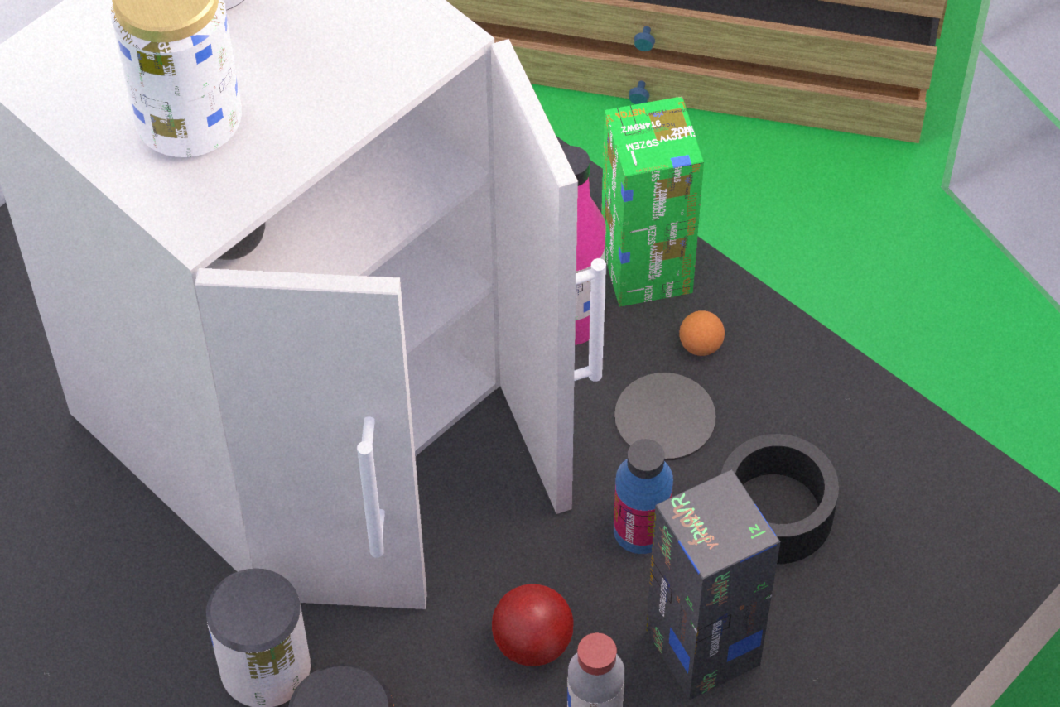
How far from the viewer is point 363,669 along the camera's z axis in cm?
202.0

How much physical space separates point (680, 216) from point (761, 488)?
0.799 ft

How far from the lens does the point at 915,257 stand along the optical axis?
320.6 cm

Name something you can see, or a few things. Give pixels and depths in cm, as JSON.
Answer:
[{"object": "coaster", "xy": [666, 414], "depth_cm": 218.4}, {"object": "bottle", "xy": [640, 494], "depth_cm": 203.7}]

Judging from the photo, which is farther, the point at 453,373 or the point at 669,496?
the point at 453,373

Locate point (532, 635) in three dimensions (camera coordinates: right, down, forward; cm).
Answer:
(0.2, 22.6, 200.8)

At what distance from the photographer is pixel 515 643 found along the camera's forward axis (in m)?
2.013

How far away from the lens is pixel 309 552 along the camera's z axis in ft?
6.602

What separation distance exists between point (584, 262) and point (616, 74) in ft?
3.989

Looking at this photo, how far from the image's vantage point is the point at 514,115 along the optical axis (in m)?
1.811

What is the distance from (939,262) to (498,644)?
1341 millimetres

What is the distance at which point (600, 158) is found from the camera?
329.5cm

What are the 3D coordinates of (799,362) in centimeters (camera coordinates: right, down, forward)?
(23.9, 0.8, 221.8)

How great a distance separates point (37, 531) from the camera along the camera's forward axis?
212.9 cm

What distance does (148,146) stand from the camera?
1764 mm

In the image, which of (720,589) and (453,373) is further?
(453,373)

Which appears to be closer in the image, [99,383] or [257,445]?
[257,445]

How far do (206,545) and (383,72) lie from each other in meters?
0.514
